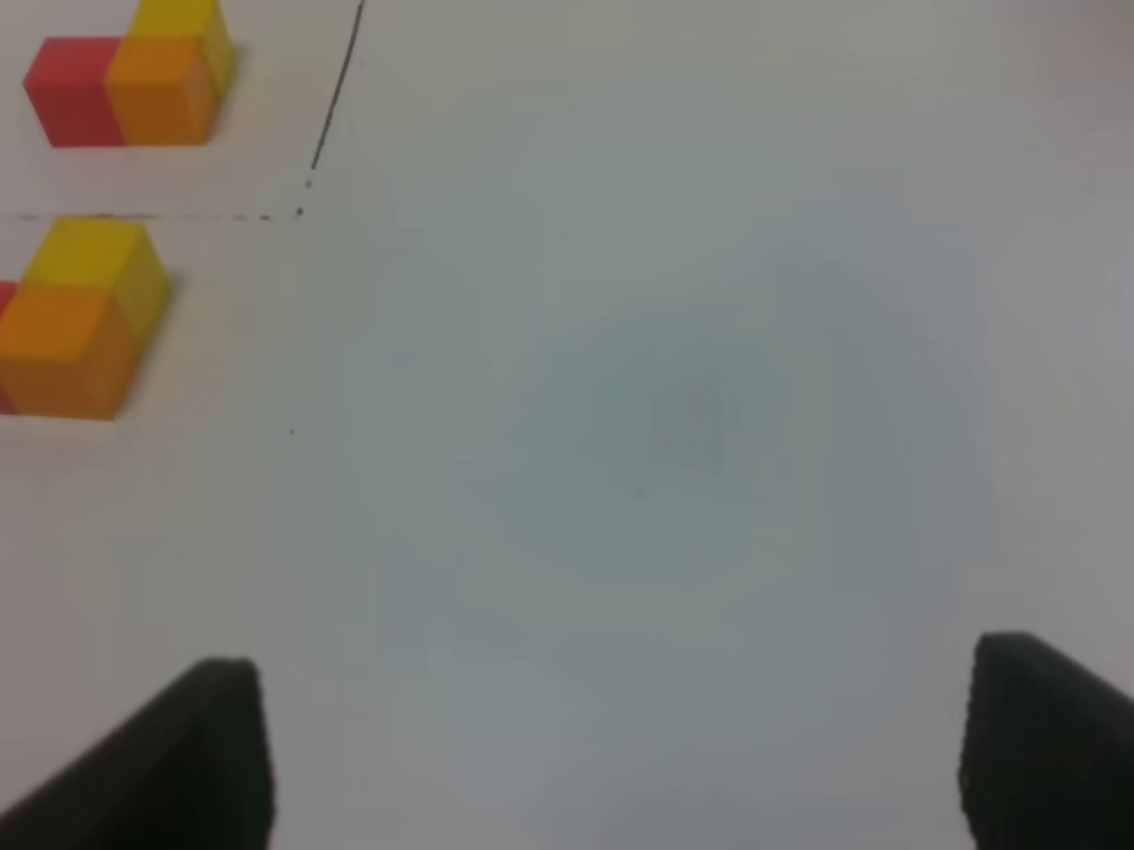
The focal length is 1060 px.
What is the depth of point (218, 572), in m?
0.41
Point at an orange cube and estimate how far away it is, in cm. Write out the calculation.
Position in the image: (73, 346)
Endpoints: (66, 417), (72, 291)
Size in pixels = √((72 - 66)² + (417 - 291)²) = 126 px
True size ≈ 5.2 cm
Distance from the camera = focal length · true size / size in pixels = 1060 · 5.2 / 126 = 43.7 cm
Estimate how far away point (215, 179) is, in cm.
55.8
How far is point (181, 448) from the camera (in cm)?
45.0
